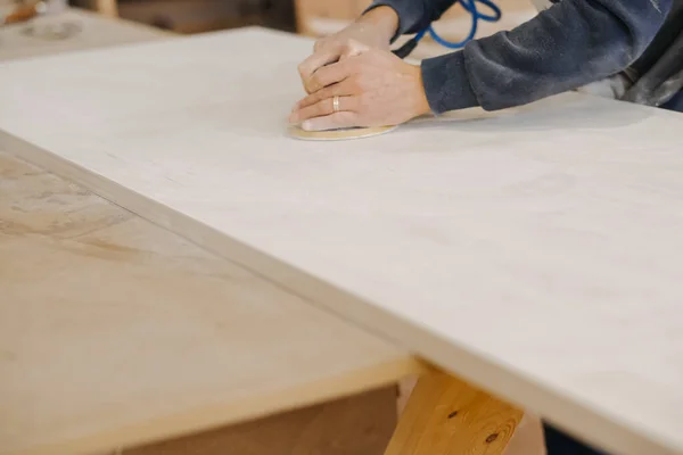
[request] Can u tell how long the sanding block is
[reply] 0.5 feet.
[request] Compute the depth of the sanding block in camera coordinates.
[reply] 5.5 feet.
